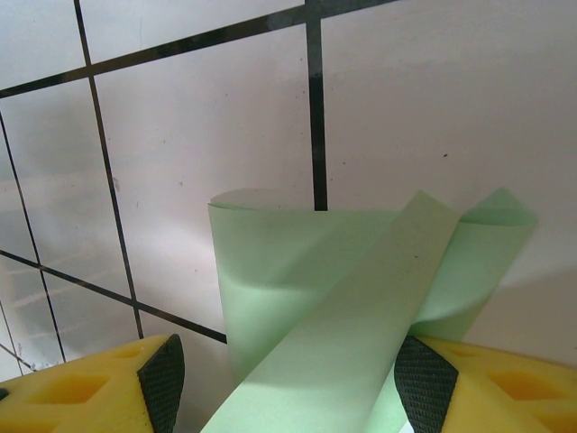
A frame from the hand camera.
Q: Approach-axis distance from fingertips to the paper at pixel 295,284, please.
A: About 0.015m.
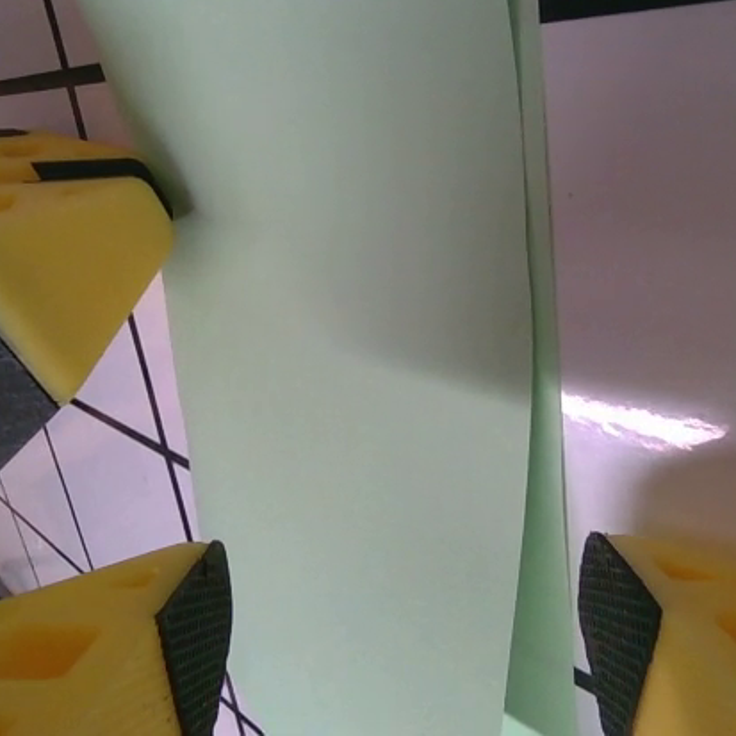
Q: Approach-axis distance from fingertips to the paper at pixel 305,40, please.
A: About 0.044m.
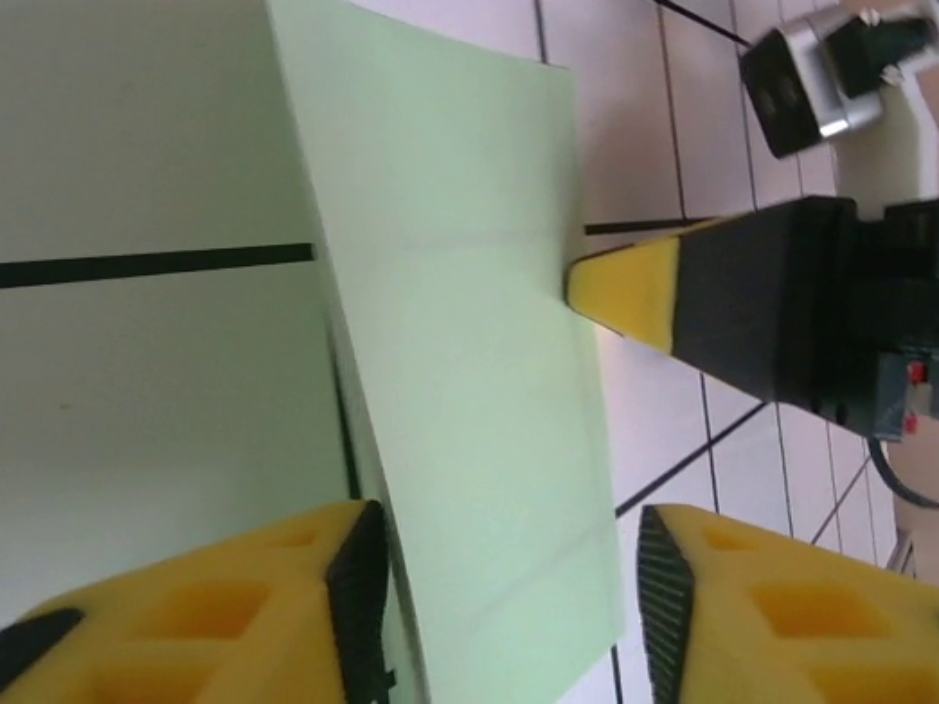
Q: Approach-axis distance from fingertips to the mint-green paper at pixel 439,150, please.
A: About 0.119m.
